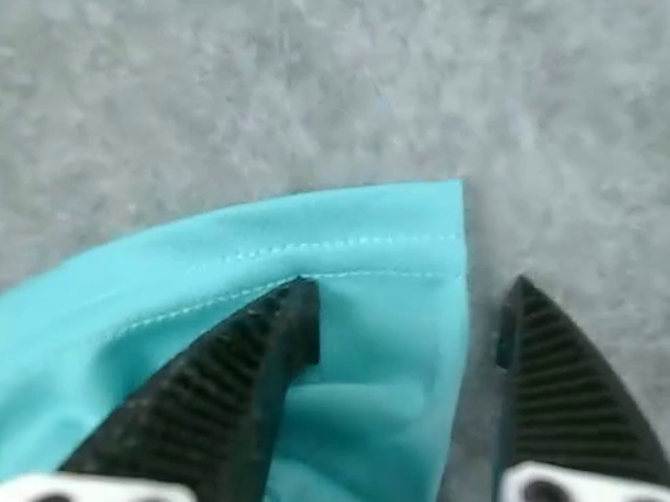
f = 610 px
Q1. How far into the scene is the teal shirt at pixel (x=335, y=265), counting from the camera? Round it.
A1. It's roughly 0.12 metres from the lens.

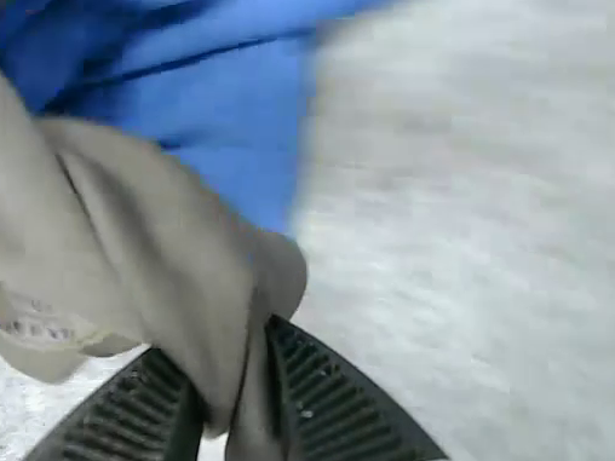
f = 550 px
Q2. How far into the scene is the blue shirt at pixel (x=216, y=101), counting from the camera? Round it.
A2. It's roughly 0.21 metres from the lens.

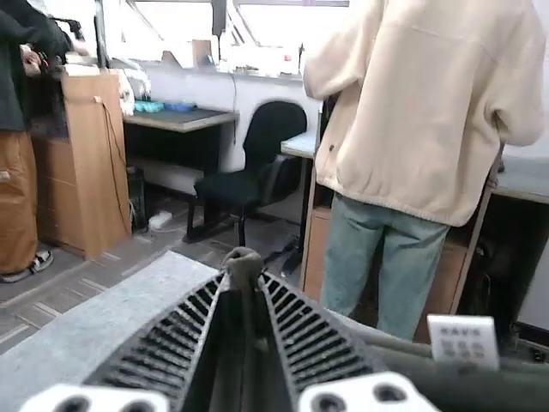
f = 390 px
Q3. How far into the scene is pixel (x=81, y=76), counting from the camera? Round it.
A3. It's roughly 1.77 metres from the lens.

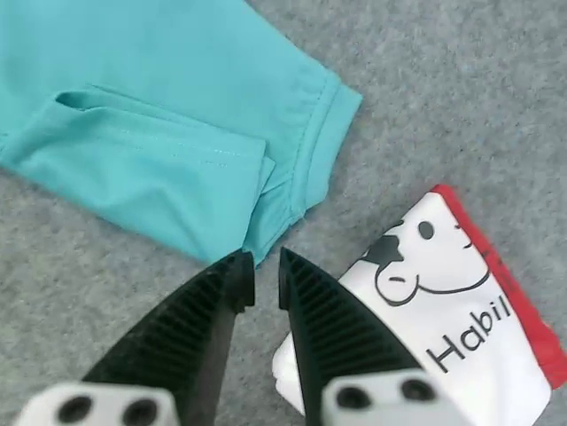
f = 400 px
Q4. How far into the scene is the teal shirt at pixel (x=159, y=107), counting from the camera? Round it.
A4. It's roughly 0.21 metres from the lens.

